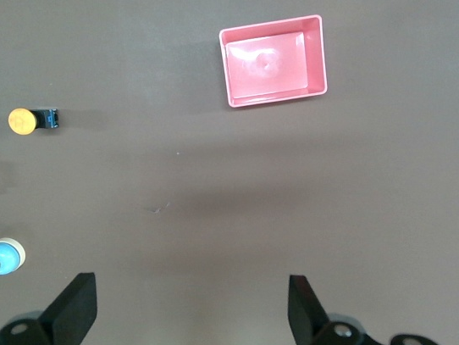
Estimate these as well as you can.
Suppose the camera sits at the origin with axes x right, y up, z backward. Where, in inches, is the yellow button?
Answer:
(-11.2, 2.5, -18.7)
